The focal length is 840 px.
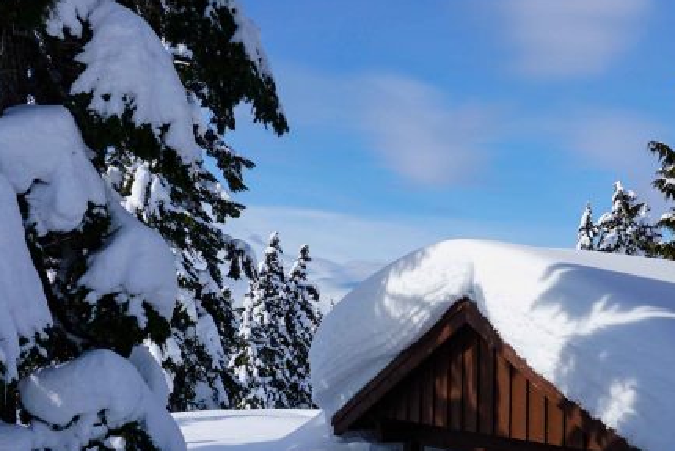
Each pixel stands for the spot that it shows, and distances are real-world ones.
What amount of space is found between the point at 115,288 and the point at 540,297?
5.53 meters

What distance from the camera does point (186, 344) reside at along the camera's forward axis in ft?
71.8

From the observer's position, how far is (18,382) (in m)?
6.25

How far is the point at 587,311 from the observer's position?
9500mm

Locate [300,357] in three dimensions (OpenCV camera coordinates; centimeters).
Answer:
(-165, 649, 4078)

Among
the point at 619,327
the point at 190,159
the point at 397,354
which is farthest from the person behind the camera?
the point at 397,354

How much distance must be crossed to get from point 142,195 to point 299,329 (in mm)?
23741

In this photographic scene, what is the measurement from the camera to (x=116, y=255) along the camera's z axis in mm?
6460

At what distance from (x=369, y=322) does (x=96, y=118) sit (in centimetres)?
705

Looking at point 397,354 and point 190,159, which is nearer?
point 190,159

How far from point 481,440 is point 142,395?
6738 millimetres

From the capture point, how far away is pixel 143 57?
260 inches

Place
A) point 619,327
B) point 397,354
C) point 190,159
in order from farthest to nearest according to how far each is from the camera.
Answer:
point 397,354 → point 619,327 → point 190,159

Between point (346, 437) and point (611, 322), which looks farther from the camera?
point (346, 437)

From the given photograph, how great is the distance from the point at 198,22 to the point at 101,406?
3.72 m

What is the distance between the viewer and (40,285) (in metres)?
5.92

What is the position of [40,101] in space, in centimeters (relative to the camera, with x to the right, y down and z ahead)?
(-238, -98, 742)

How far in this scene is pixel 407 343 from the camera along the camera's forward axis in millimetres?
12267

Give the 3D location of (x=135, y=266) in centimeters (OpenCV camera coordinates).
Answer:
(-145, 33, 647)

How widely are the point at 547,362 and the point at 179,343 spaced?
1381 centimetres

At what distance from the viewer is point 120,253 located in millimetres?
6466

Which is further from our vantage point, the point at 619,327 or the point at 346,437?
the point at 346,437

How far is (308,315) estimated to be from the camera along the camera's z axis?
140ft
